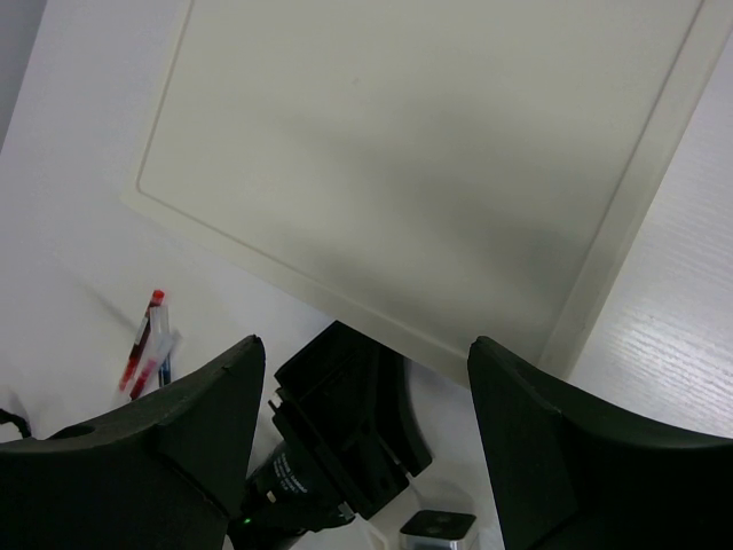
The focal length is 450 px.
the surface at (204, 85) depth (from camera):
216 millimetres.
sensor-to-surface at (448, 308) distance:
158 millimetres.
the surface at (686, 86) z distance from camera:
129 millimetres.
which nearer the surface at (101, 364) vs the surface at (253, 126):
The surface at (253, 126).
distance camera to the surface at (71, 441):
66 millimetres.
